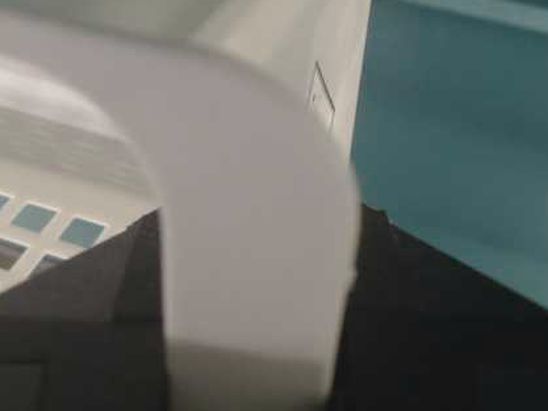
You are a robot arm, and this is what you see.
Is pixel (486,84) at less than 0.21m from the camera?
Nope
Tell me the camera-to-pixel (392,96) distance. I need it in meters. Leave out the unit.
0.533
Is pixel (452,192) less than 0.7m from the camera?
Yep
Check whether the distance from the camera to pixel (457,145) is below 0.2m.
Nope
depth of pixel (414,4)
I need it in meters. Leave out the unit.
0.500
